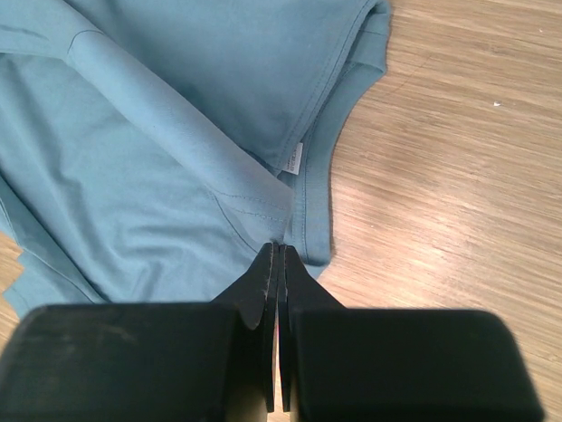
Q1. Determine whether the surface at 279,171 or the surface at 146,217 is closer to the camera.
a: the surface at 279,171
b: the surface at 146,217
A1. a

Q2. camera to the surface at 80,250 distance pls
a: 14.1 inches
b: 7.6 inches
c: 26.2 inches
A2. a

Q3. Estimate depth: the surface at 312,100.
a: 10.2 inches
b: 6.9 inches
A3. a

Q4. camera to the surface at 290,25 distance pls
a: 10.0 inches
b: 7.0 inches
A4. a

Q5. From this vantage point, how far off is the surface at 369,24?
a: 13.4 inches
b: 9.3 inches
c: 19.2 inches
d: 6.5 inches
A5. b

Q6. From where this photo was taken, how far away is the surface at 292,177?
a: 21.7 inches
b: 10.9 inches
A6. b

